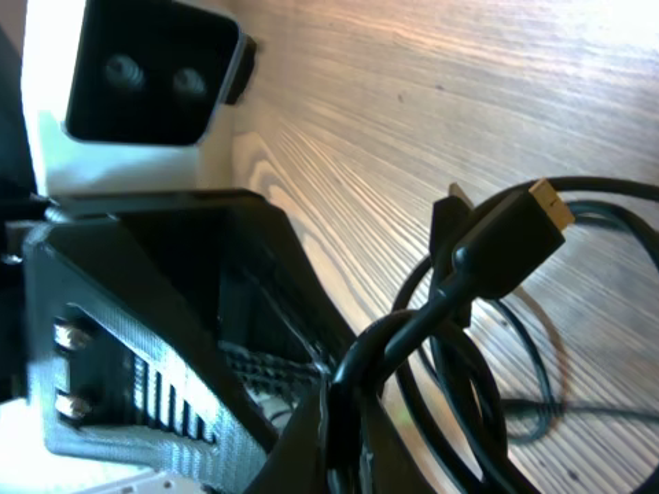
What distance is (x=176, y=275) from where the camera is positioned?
0.479 feet

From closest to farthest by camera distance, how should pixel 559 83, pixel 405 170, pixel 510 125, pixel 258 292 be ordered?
pixel 258 292
pixel 559 83
pixel 510 125
pixel 405 170

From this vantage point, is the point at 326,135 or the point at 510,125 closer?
the point at 510,125

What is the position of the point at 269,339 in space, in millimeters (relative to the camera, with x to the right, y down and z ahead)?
(-19, 30, 144)

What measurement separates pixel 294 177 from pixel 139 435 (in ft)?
1.550

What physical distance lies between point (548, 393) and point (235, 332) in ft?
0.647

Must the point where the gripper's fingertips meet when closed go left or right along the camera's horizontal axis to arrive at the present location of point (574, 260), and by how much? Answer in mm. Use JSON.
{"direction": "right", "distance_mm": 126}

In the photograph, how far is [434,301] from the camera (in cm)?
9.4

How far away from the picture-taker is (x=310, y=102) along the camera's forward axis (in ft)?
1.615

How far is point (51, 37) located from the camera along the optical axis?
0.118 metres

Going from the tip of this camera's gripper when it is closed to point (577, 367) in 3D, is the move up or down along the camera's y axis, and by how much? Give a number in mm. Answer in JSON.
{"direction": "down", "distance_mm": 30}

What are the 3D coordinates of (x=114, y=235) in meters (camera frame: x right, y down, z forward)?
(-0.055, -0.003, 0.116)

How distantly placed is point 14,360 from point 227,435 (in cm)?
8.2

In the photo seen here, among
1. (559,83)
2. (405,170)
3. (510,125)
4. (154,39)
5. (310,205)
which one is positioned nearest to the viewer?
(154,39)

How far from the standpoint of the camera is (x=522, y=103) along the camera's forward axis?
24.5 cm

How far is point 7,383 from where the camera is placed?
133 millimetres

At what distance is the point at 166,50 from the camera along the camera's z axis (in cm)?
12.2

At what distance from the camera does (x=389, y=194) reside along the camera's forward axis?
14.78 inches

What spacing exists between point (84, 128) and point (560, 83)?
0.217 metres

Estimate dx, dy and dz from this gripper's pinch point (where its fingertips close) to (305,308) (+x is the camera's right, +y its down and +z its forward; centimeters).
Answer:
(-0.9, -1.7, 3.2)

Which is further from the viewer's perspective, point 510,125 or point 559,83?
point 510,125

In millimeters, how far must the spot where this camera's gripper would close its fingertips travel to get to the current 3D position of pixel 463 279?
38

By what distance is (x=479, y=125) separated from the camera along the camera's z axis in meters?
0.275

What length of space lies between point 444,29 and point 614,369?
23.0 cm

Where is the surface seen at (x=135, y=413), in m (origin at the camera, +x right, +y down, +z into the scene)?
(-0.050, 0.043, 0.117)

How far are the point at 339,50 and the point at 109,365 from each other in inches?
14.81

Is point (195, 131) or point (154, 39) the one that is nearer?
point (154, 39)
